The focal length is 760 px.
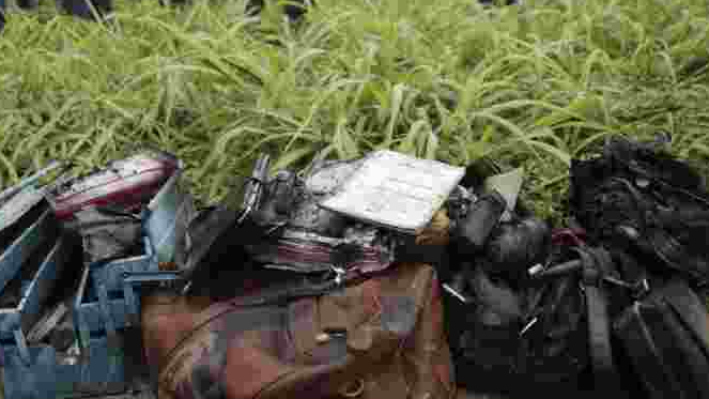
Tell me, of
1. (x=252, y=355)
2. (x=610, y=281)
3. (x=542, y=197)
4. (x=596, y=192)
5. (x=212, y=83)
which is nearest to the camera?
(x=252, y=355)

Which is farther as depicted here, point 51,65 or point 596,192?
point 51,65

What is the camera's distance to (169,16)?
12.2 feet

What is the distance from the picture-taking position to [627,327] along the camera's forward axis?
1.49 metres

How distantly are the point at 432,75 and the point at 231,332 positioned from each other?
150cm

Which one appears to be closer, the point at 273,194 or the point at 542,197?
the point at 273,194

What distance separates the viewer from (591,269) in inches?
64.7

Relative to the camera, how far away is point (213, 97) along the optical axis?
9.00 feet

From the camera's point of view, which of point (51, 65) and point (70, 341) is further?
point (51, 65)

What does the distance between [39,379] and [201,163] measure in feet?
3.46

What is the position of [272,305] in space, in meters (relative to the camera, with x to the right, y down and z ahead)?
(-0.17, 0.21, 1.53)

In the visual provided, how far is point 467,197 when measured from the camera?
6.32ft

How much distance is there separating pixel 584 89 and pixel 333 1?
1.49 m

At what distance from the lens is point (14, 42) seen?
3724 millimetres

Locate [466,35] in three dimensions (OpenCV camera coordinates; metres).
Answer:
(0.47, -0.69, 3.23)

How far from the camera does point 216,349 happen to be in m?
1.42

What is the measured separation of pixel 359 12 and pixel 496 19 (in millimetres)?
660

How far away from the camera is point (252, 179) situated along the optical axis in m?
1.74

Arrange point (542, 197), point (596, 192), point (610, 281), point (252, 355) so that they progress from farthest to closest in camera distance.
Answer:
point (542, 197), point (596, 192), point (610, 281), point (252, 355)

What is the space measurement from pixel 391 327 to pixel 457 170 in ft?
2.07

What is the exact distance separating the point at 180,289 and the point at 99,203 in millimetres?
388

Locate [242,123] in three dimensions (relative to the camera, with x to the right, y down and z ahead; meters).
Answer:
(-0.38, -0.26, 2.54)

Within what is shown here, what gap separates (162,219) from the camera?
1.79 meters
